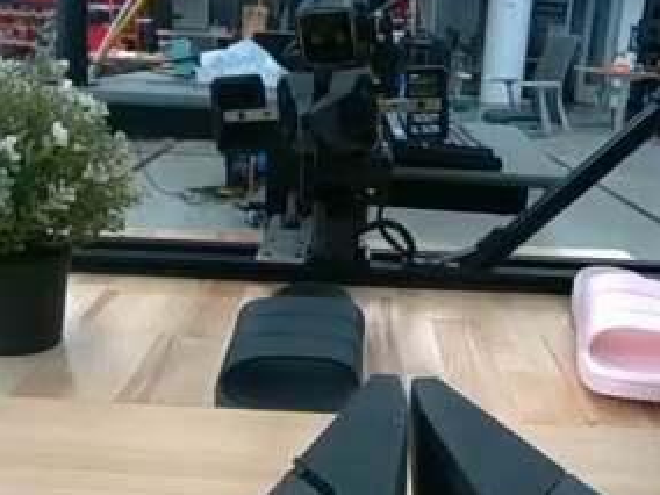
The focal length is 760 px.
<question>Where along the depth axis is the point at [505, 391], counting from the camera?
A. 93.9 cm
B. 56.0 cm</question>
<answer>B</answer>
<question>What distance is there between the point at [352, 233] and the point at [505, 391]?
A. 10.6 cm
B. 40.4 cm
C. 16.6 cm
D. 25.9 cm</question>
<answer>D</answer>
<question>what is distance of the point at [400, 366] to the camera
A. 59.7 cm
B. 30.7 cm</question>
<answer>A</answer>
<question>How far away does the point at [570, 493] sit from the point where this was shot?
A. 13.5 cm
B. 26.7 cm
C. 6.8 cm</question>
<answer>C</answer>
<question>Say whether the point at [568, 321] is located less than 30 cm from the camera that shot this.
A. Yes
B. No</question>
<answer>B</answer>
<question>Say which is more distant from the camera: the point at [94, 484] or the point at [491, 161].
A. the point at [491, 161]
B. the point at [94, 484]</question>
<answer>A</answer>
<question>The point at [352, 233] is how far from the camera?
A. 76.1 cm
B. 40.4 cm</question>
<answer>A</answer>
